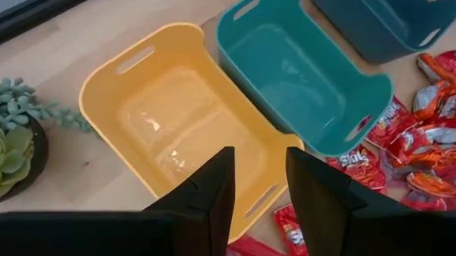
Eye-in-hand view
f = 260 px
fingertips → the potted plant at (16, 144) (centimetres): 24
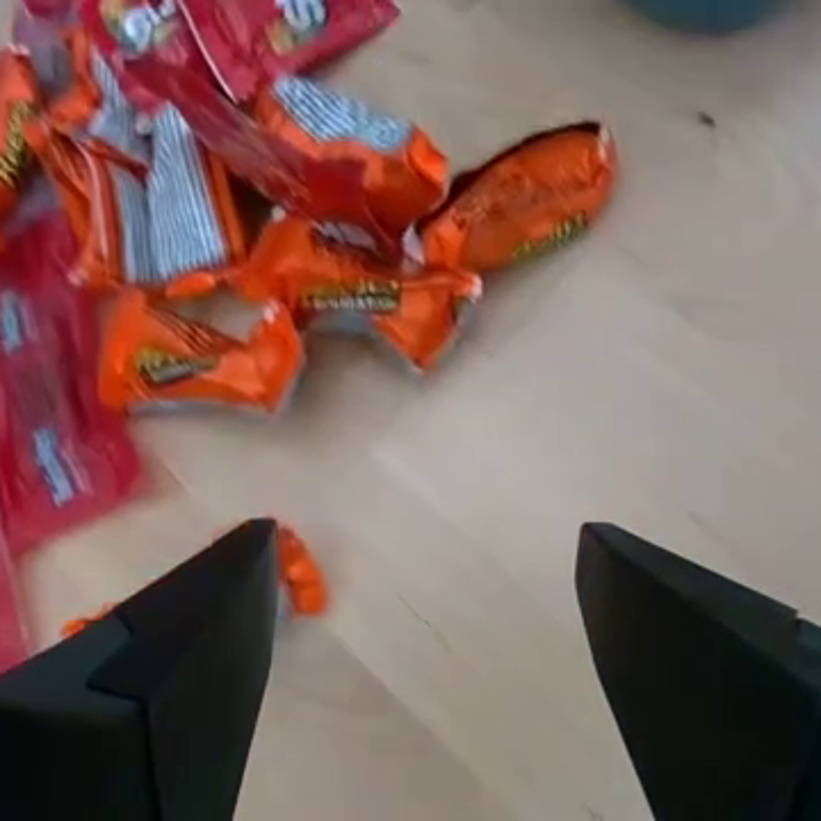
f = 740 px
fingertips → the orange candy at (523, 204) (centimetres): 14
